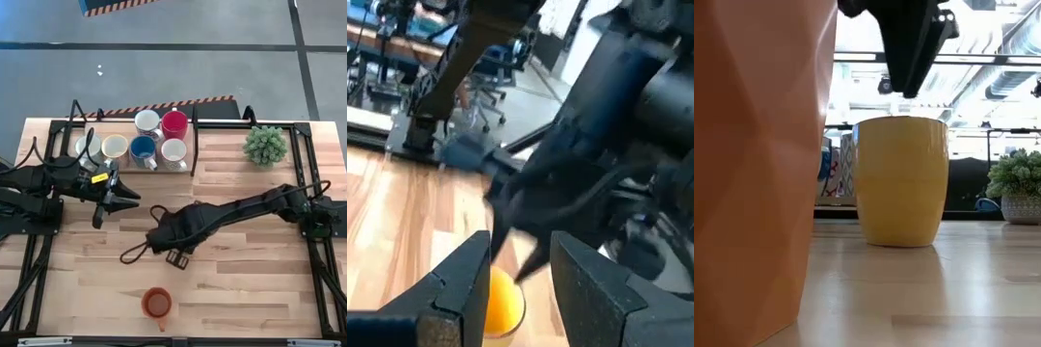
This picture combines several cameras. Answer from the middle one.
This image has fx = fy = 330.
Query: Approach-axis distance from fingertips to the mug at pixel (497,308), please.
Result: 18 centimeters
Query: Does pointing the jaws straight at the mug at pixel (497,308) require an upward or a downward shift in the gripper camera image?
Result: Down
